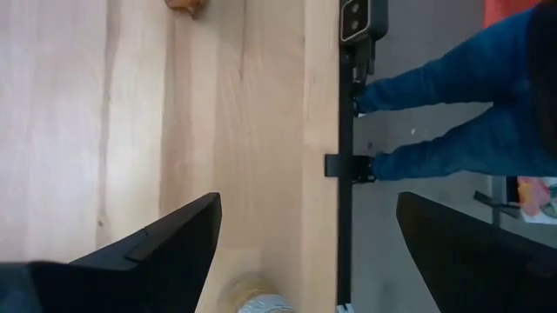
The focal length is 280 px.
What distance separates the spot at pixel (x=392, y=178) from the camera? (in cm) Round it. Write numbers in words. One hundred eleven centimetres
Please report the distance between the lens and the spot at pixel (x=98, y=211). (in cm) Round it. Write numbers in words. Twenty-three centimetres
Would you say the spot at pixel (x=401, y=153) is behind the spot at pixel (x=287, y=283), depth-wise, from the camera's view? Yes
Roughly how far is the spot at pixel (x=218, y=274) from the spot at pixel (x=392, y=178) in the actual scene? (in cm) Round it. Write numbers in words. Ninety-eight centimetres
